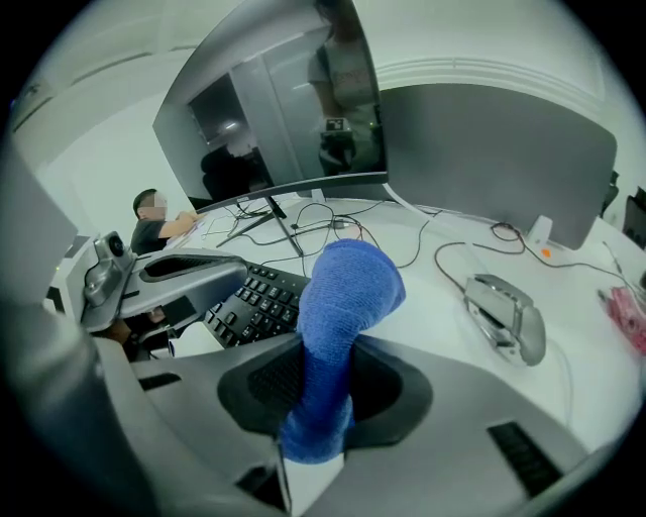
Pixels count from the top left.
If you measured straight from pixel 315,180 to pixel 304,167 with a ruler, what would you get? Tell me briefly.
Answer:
That's roughly 1.1 in.
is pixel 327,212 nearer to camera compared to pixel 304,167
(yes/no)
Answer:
No
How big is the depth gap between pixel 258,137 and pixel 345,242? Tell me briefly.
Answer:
The gap is 3.8 in.
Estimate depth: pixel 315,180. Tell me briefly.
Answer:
The depth is 9.3 in.
